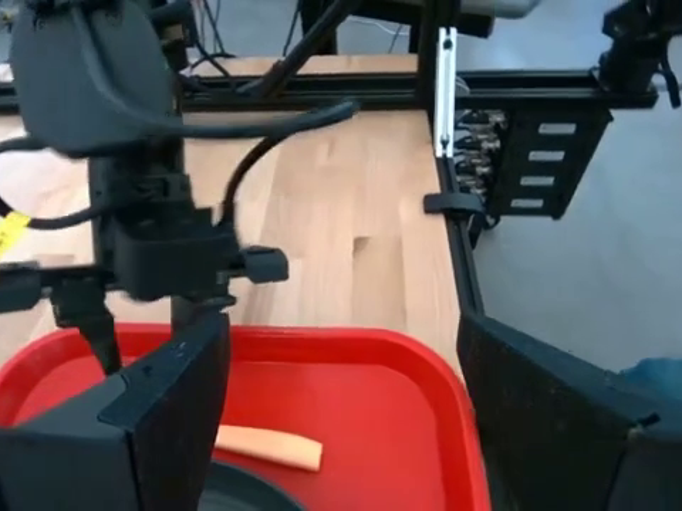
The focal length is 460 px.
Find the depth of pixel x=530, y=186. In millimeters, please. Roughly 714 millimeters.
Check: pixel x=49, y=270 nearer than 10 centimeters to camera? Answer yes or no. No.
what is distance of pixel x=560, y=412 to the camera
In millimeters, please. Approximately 73 millimeters.
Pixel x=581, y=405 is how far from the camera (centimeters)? I'd say 6.8 centimeters.
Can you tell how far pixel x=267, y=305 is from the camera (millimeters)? It's roughly 406 millimeters from the lens.
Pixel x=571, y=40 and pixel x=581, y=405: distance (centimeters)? That's roughly 328.9 centimeters.
